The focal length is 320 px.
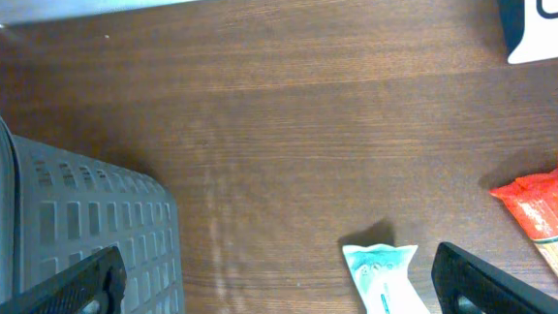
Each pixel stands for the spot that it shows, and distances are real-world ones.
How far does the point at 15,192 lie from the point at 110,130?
326mm

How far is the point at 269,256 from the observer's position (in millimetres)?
415

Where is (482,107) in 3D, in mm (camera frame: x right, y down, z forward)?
(256, -63, 388)

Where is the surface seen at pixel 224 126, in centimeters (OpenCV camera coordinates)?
(-7.8, -4.3, 44.8)

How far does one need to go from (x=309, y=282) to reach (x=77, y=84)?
46.5 centimetres

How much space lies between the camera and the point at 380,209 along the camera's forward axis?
39.7 centimetres

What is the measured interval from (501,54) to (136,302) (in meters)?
0.508

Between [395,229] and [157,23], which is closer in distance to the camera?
[395,229]

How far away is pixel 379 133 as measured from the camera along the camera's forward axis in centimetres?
40.8

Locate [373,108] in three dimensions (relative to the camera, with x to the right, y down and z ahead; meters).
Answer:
(0.125, -0.065, 0.413)

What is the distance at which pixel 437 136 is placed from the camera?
394mm

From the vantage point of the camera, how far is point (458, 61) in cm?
39.9

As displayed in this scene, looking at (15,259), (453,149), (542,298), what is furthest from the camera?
(453,149)

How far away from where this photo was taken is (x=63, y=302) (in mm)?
70

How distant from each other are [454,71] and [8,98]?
69.1cm

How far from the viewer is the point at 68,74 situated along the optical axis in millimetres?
507

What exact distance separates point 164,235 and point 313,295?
201 mm

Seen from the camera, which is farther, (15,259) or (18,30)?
(18,30)

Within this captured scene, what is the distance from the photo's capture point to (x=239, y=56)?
45.6 centimetres

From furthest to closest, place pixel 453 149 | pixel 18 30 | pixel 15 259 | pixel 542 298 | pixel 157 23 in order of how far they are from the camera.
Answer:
pixel 18 30
pixel 157 23
pixel 453 149
pixel 15 259
pixel 542 298

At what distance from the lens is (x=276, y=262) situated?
0.412 m

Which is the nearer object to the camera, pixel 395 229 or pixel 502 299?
pixel 502 299

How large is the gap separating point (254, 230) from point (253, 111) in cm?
16.2
